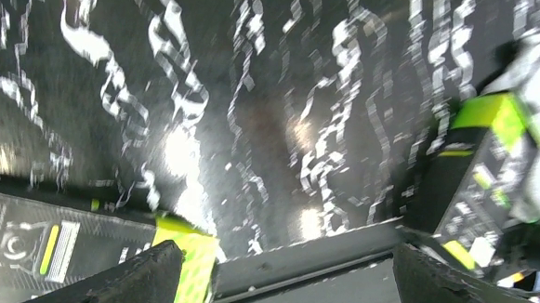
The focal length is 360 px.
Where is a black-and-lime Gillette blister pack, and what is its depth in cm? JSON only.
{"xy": [471, 186], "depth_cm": 37.8}
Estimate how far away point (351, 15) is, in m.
0.341
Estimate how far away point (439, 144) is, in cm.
42.4
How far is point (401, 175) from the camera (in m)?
0.402
